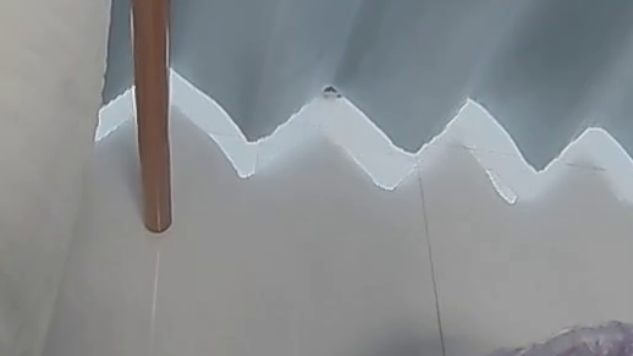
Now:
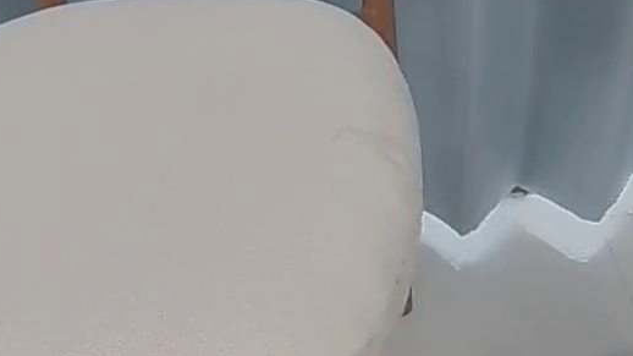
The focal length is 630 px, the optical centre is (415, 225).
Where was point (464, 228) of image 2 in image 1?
[255, 133]
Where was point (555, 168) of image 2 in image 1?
[378, 81]
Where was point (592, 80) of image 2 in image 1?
out of view
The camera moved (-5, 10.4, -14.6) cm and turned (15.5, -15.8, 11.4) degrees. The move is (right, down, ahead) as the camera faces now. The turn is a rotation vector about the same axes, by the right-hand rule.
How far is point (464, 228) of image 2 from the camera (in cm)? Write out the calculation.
In image 1: (255, 133)
Lens distortion: small
Without the rotation = (255, 133) rotated by (-15.5, 15.8, -11.4) degrees = (434, 320)
Shift in y = 320 − 228 = 92 px
Pixels from centre = 320 − 225 = 95 px
Depth = (focal length × move down − pixels from centre × move ahead) / shift = (630 × 10.4 − 95 × (-14.6)) / 92 = (6552 − (-1387)) / 92 = 7939 / 92 = 86.3 cm
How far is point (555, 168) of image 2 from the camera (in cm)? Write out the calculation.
In image 1: (378, 81)
Lens distortion: small
Without the rotation = (378, 81) rotated by (-15.5, 15.8, -11.4) degrees = (542, 245)
Shift in y = 245 − 168 = 77 px
Pixels from centre = 245 − 225 = 20 px
Depth = (focal length × move down − pixels from centre × move ahead) / shift = (630 × 10.4 − 20 × (-14.6)) / 77 = (6552 − (-292)) / 77 = 6844 / 77 = 88.9 cm
